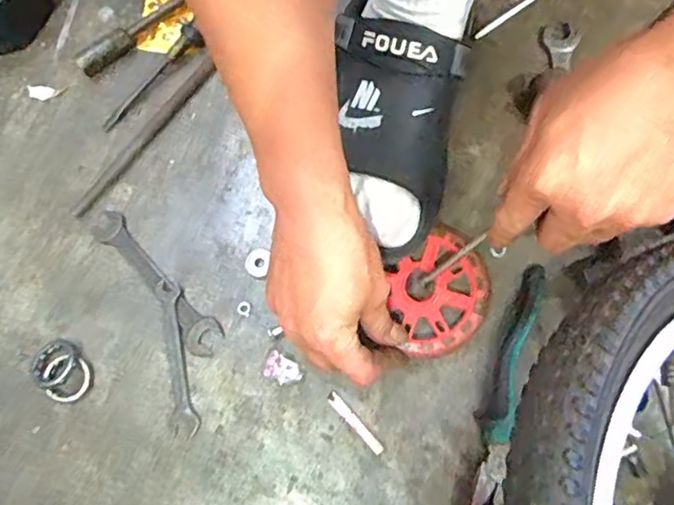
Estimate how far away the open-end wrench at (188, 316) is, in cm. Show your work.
Edges: (95, 218), (214, 350)
Real span across the line of sight ≈ 14.2 cm
Span in pixels = √((214 - 95)² + (350 - 218)²) = 178 px
Focal length ≈ 580 px
Distance = focal length × real span / span in pixels = 580 × 14.2 / 178 = 46.3 cm
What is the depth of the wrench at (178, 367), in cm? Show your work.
Edges: (163, 278), (188, 436)
Real span across the line of sight ≈ 12.4 cm
Span in pixels = √((188 - 163)² + (436 - 278)²) = 160 px
Distance = focal length × real span / span in pixels = 580 × 12.4 / 160 = 45.0 cm
